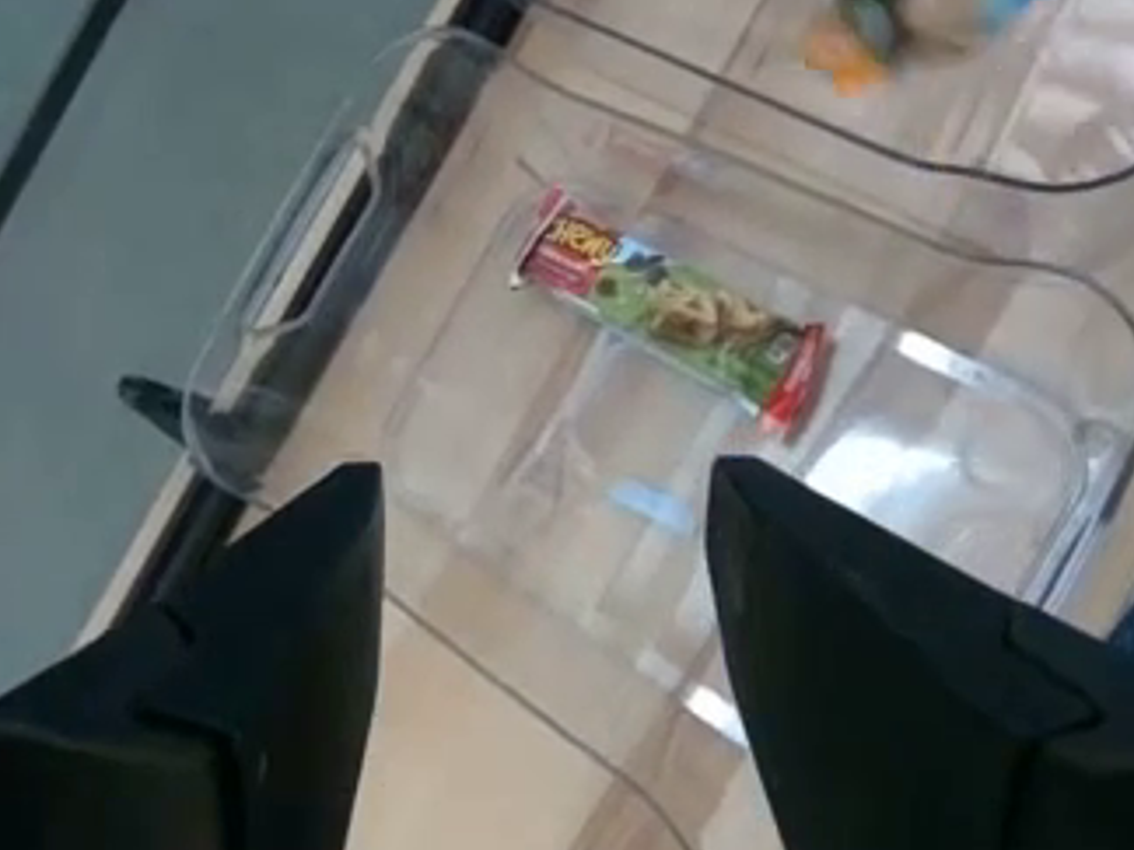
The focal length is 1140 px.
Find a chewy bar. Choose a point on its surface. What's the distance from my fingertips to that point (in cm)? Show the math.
Where the fingertips would meet: pixel (554, 518), depth ≈ 11.0 cm
Chewy bar: pixel (694, 323), depth ≈ 39.8 cm
Forward = object depth - fingertip depth = 39.8 - 11.0 = 28.8 cm
Right of the fingertips ≈ 7.6 cm
Down from the fingertips ≈ -1.8 cm
Total distance = √(forward² + right² + down²) = √(28.8² + 7.6² + (-1.8)²) = 29.8 cm
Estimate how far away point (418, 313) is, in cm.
47.5
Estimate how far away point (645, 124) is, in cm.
44.9
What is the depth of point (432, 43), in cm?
48.3
